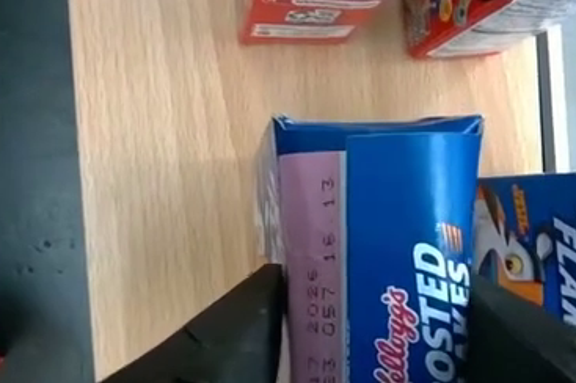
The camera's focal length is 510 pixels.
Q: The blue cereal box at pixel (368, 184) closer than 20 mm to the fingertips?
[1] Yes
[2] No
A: 2
